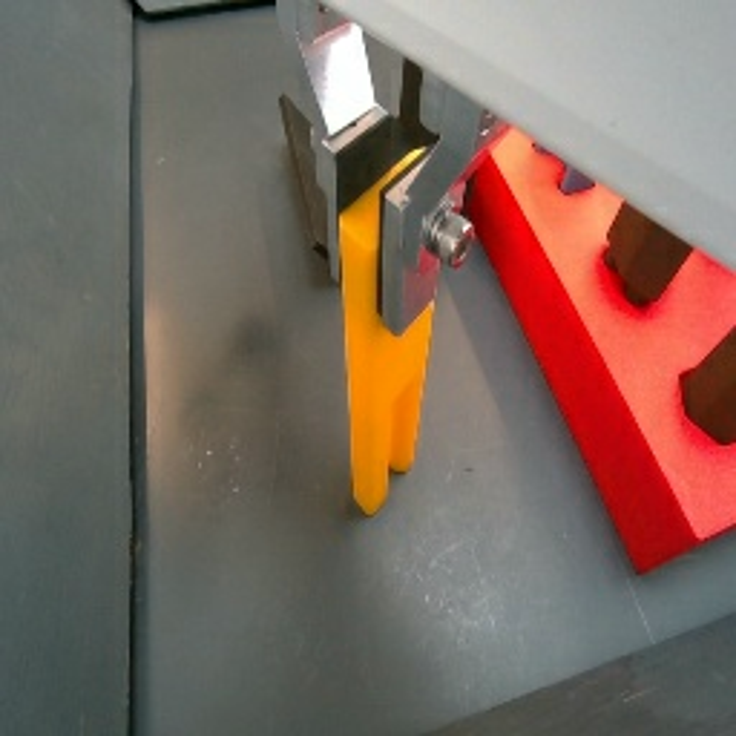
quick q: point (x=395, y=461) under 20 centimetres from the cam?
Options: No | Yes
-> No
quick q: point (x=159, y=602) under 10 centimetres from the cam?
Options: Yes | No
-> No
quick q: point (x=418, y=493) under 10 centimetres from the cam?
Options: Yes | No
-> No
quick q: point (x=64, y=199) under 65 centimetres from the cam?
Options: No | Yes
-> Yes
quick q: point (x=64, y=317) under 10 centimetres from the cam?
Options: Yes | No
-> No
